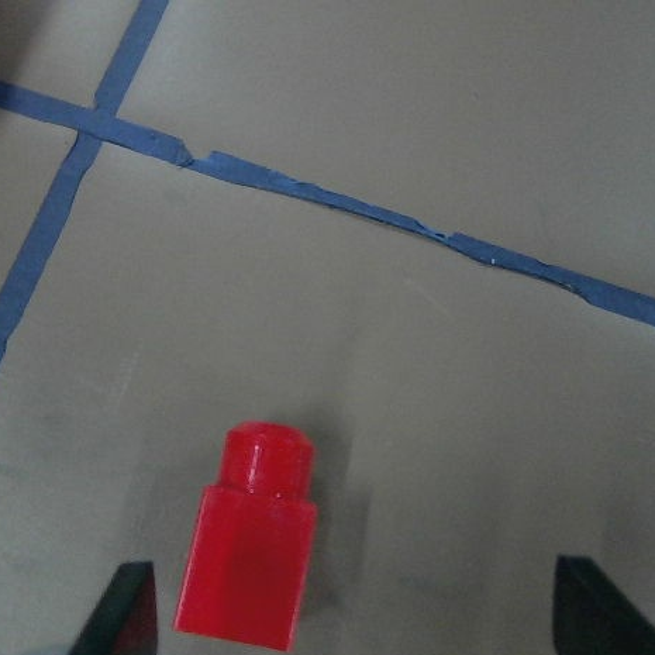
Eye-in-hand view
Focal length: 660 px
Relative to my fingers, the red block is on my left.
